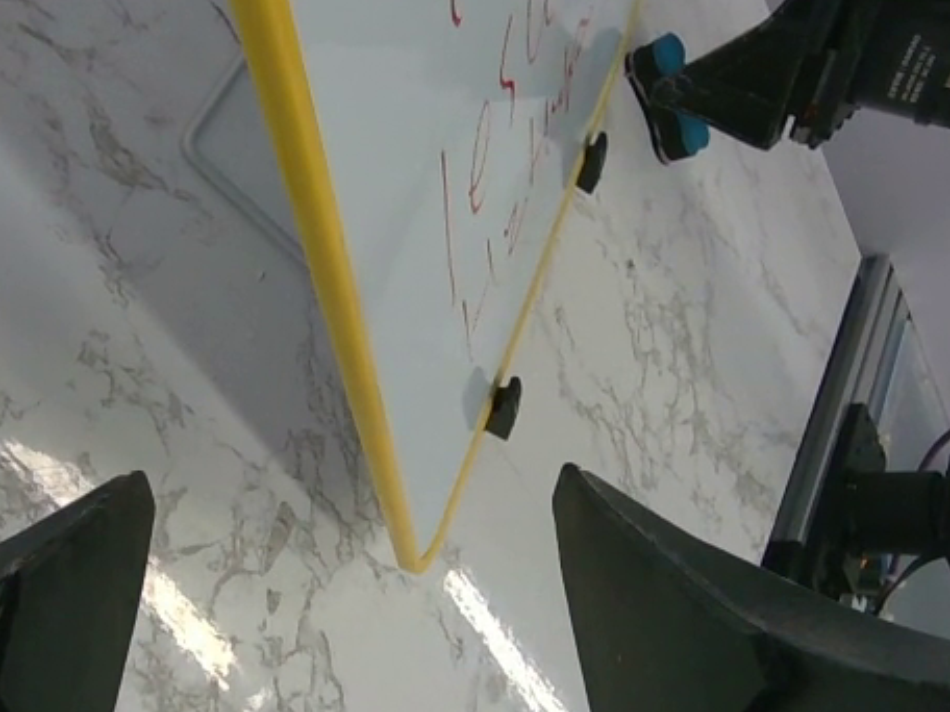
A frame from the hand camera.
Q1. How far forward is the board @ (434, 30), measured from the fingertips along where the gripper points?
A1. Around 7.4 cm

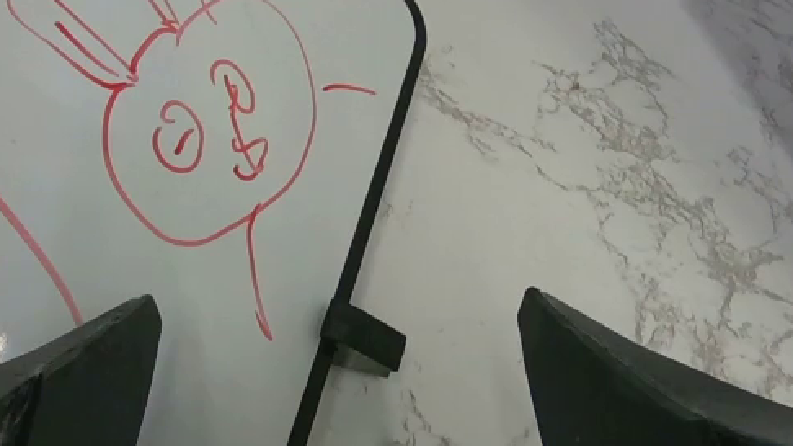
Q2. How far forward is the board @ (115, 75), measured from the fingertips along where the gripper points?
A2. Around 7.5 cm

